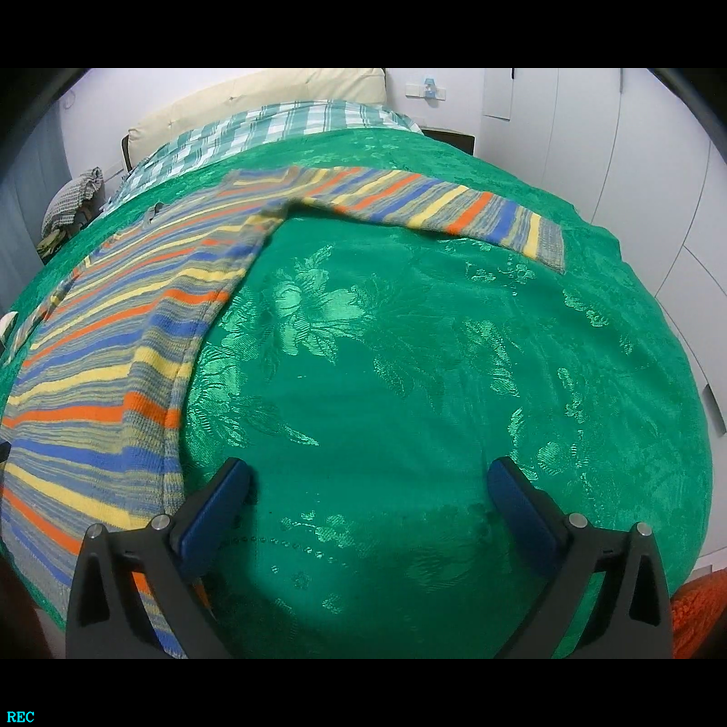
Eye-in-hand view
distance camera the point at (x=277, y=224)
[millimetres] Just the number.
204
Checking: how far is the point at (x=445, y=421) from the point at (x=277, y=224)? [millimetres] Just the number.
207
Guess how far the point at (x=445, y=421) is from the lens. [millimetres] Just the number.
103
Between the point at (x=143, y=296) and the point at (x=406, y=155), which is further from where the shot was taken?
point at (x=406, y=155)
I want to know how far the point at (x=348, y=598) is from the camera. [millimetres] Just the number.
69
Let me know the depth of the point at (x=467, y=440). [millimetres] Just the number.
98
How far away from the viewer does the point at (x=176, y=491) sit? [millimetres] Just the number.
83
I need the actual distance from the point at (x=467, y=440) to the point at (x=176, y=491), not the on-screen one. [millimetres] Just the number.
114
